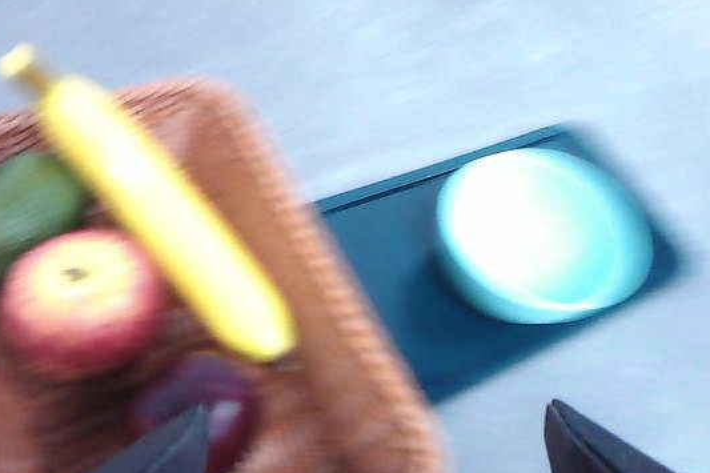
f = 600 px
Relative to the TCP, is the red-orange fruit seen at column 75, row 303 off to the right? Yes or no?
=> No.
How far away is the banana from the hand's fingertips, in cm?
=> 24.9 centimetres.
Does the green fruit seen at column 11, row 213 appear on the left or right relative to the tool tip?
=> Left.
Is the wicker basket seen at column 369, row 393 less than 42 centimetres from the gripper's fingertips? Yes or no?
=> Yes.
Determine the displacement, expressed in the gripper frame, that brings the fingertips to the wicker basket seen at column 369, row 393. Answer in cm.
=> 0.6 centimetres left, 9.0 centimetres down and 15.7 centimetres forward.
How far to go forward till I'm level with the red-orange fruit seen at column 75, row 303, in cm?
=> 14.6 centimetres.
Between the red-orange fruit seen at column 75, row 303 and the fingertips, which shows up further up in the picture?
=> The red-orange fruit seen at column 75, row 303.
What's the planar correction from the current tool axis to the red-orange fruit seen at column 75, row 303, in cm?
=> 13.7 centimetres left and 3.6 centimetres down.
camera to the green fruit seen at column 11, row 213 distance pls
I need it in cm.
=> 30.7 centimetres.
